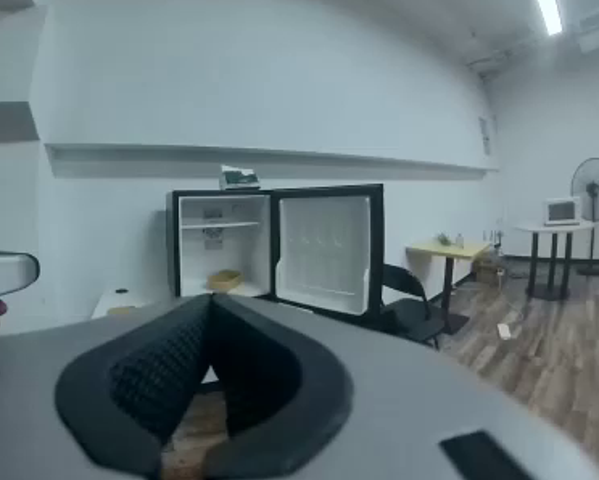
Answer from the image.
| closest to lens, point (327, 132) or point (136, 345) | point (136, 345) |
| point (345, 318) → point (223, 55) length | 54.0 inches |
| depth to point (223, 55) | 40.5 inches |
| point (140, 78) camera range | 31.6 inches |
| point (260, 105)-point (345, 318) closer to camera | point (345, 318) |
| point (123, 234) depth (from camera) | 39.9 inches |
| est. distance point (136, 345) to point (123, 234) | 49.4 inches |
